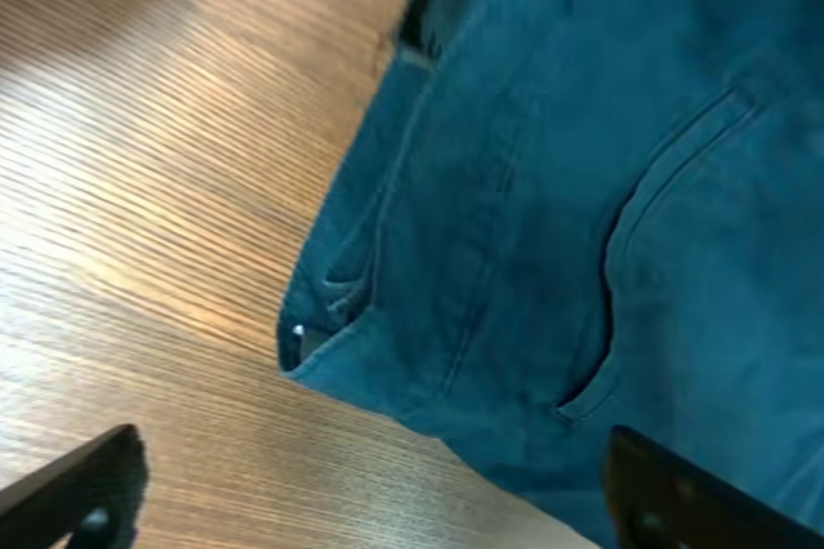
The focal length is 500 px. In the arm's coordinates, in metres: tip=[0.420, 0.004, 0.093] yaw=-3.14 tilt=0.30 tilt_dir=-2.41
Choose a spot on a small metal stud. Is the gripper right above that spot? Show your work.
Small metal stud: at (299, 332)
Going straight down, the gripper lands at: (318, 300)
Gap right in the picture ≈ -0.007 m
Gap up in the picture ≈ -0.013 m
Picture right, in the arm's axes = (cos(yaw), sin(yaw)) = (cos(-3.14), sin(-3.14)) = (-1.000, -0.002)
Picture up, in the arm's axes = (-sin(yaw), cos(yaw)) = (0.002, -1.000)
Move = gap right × picture right + gap up × picture up = -0.007 × (-1.000, -0.002) + (-0.013) × (0.002, -1.000) = (0.007, 0.013) m
Goal = tip + move = (0.420, 0.004) + (0.007, 0.013) = (0.427, 0.017) m
Distance to move = √(0.007² + 0.013²) = 0.015 m
Lined up (within 0.02 m)? 0.015 < 0.02, so yes
